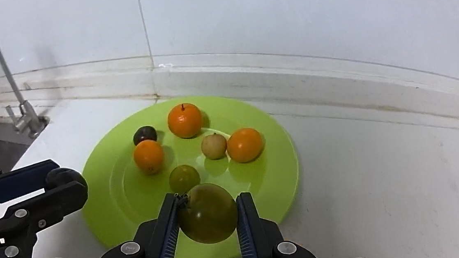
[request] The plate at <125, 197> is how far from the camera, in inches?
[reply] 9.2 inches, roughly.
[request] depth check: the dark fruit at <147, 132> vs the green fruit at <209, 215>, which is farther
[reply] The more distant is the dark fruit.
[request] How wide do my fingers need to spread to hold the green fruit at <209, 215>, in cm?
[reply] I'd estimate 2.5 centimetres.
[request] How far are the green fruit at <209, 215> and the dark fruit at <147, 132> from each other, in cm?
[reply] About 18.6 centimetres apart.
